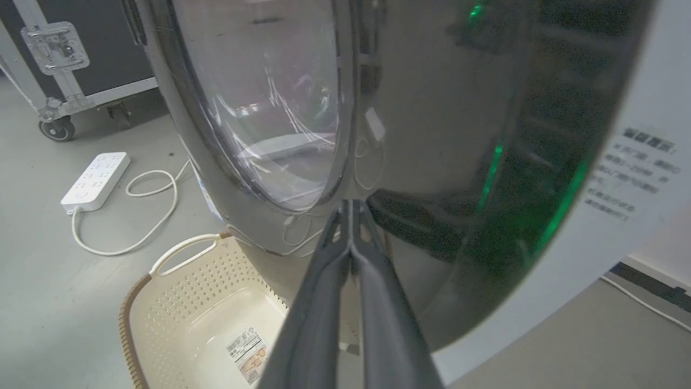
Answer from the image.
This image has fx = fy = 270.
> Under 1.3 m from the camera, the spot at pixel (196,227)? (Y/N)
Y
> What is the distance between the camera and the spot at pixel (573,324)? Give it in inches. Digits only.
21.3
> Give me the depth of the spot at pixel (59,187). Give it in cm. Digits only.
74.5
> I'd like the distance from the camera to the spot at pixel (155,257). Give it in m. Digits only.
0.599
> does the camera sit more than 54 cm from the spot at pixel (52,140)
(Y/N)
Y
